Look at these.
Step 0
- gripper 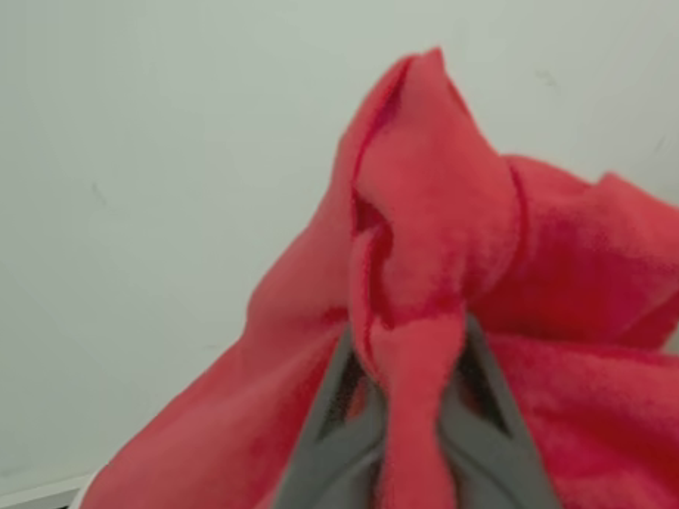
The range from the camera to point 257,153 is sixty-three centimetres.
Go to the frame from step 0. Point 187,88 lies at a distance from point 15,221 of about seventeen centimetres.
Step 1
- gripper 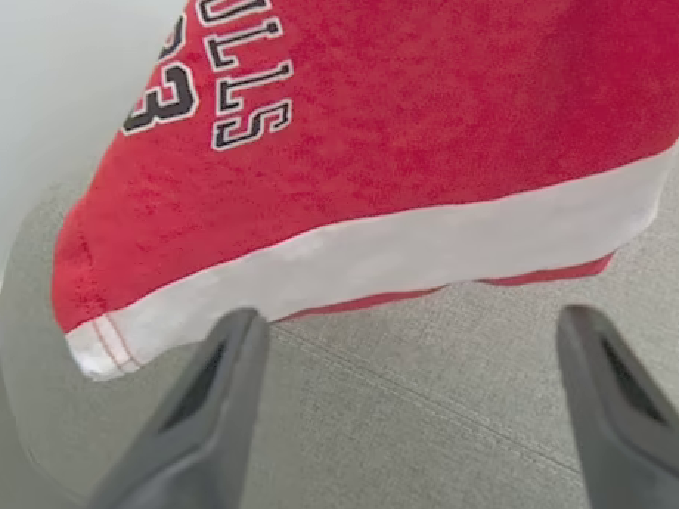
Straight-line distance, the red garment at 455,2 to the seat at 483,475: twenty-three centimetres.
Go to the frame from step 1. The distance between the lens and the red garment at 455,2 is twenty centimetres.
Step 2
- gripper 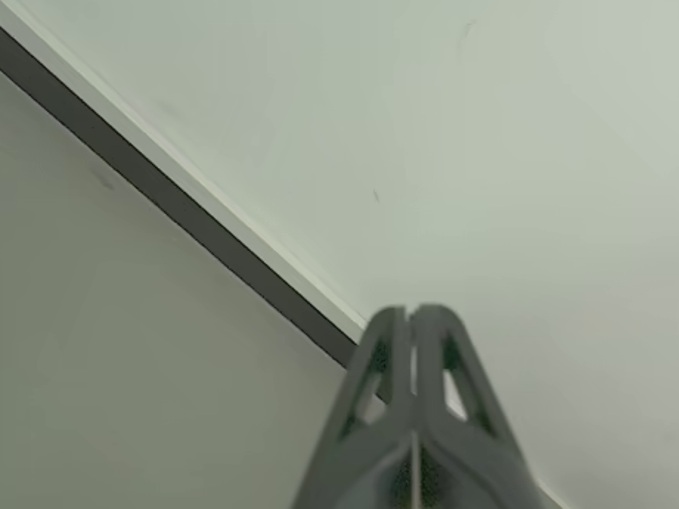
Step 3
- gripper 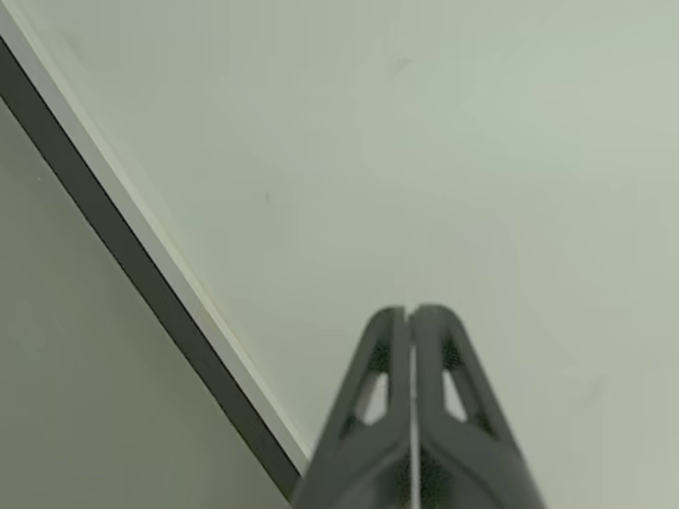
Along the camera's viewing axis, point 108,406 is seventy-three centimetres out.
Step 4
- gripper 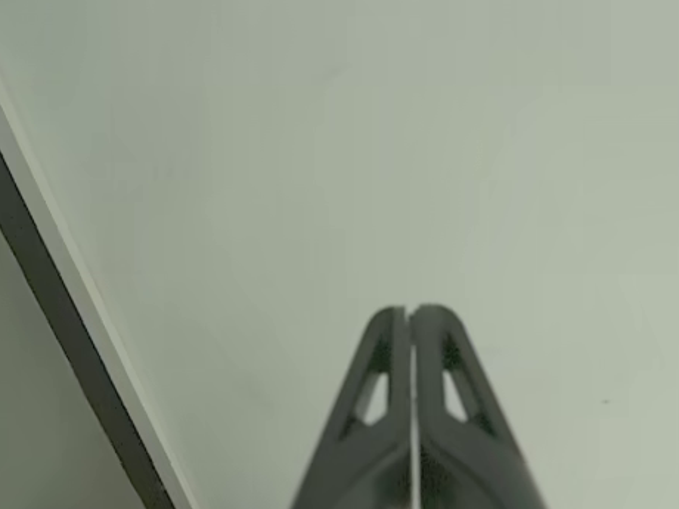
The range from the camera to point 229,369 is eighty-one centimetres.
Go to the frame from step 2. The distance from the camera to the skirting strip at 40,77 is seventy-one centimetres.
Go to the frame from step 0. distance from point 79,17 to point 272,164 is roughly nineteen centimetres
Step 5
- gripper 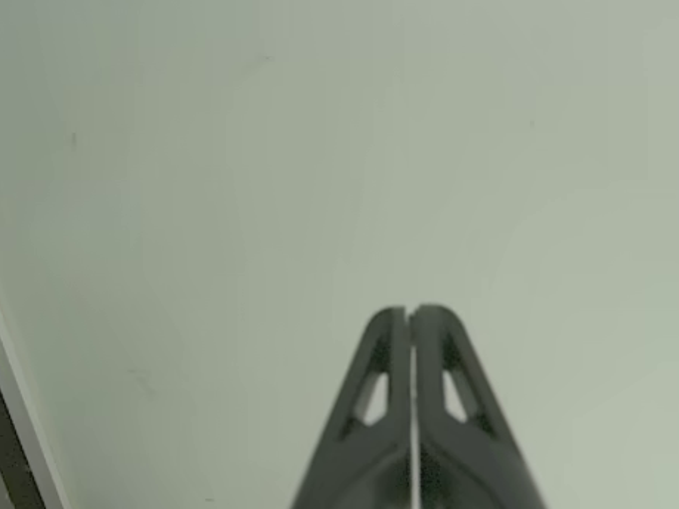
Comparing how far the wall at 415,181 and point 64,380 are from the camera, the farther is point 64,380.
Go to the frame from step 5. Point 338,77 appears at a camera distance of sixty-two centimetres.
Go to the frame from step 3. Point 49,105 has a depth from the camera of seventy centimetres.
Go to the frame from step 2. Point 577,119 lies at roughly sixty-four centimetres from the camera.
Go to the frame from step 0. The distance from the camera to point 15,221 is fifty-nine centimetres.
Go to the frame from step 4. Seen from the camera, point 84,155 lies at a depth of seventy centimetres.
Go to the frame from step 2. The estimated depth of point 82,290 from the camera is sixty-six centimetres.
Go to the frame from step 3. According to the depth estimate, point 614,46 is fifty-nine centimetres from the camera.
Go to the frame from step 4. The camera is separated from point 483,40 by fifty-nine centimetres.
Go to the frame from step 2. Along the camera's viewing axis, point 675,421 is eighty-three centimetres out.
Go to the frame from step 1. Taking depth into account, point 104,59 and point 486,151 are sixty-three centimetres apart.
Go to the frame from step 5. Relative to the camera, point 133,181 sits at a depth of sixty-eight centimetres.
